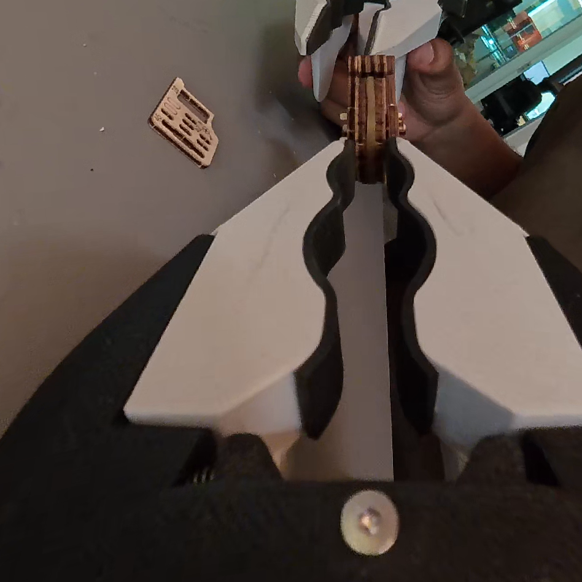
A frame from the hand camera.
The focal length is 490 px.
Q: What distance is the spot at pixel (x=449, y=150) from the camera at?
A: 34.3cm
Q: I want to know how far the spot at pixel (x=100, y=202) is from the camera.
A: 16.1cm
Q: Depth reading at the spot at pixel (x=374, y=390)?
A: 23.4cm
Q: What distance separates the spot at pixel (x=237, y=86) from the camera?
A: 25.4cm
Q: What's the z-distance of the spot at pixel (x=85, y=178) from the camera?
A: 16.1cm
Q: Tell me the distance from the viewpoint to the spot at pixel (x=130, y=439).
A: 7.1cm
